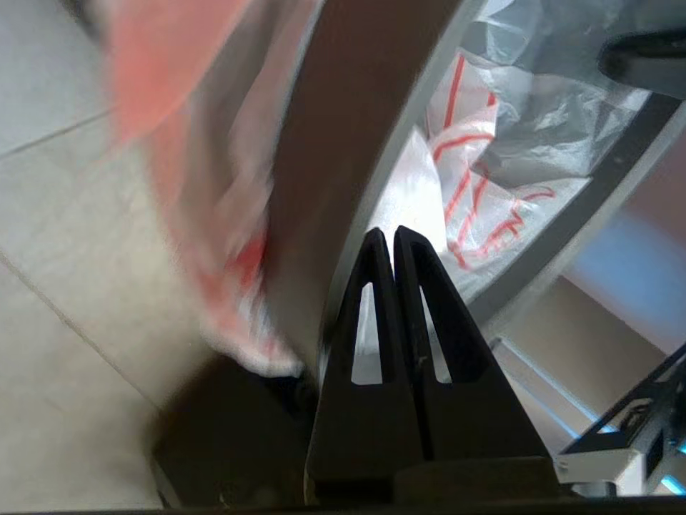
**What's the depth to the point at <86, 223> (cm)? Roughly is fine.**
37 centimetres

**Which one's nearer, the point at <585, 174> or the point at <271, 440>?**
The point at <585, 174>

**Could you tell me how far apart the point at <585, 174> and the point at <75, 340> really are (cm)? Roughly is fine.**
45 centimetres

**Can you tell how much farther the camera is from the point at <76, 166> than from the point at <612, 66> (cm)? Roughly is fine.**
12 centimetres

